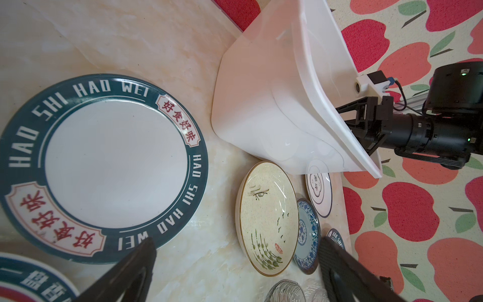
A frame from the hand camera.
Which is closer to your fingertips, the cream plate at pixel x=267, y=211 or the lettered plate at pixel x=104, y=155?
The lettered plate.
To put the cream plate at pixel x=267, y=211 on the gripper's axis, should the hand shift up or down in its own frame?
Down.
